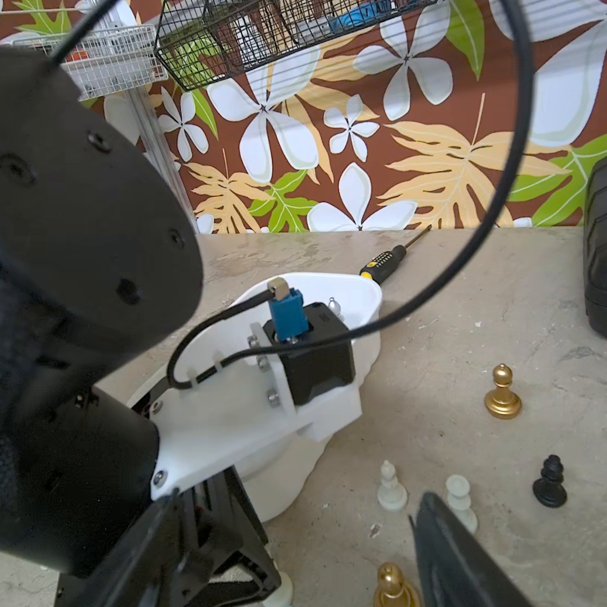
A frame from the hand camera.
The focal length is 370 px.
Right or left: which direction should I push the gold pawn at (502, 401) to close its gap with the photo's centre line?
Left
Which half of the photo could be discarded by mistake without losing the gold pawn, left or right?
Left
